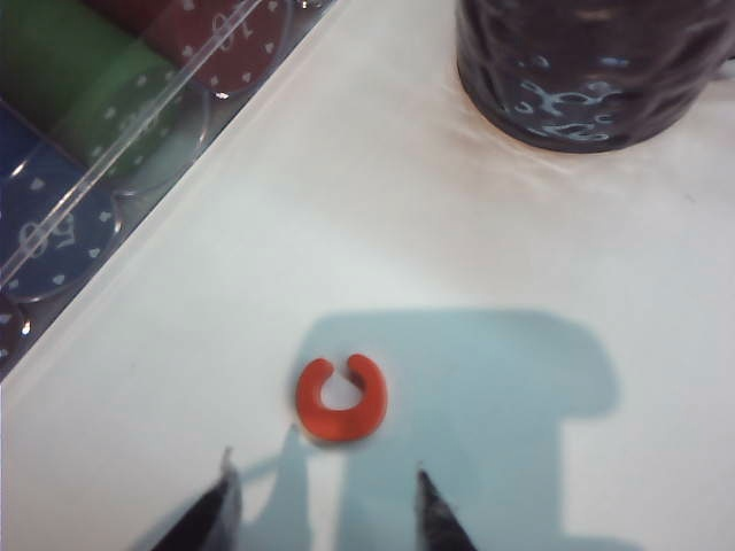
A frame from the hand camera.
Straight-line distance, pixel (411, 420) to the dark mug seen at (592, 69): 94 mm.
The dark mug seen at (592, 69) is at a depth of 116 mm.
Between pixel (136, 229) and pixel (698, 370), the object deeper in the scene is pixel (136, 229).
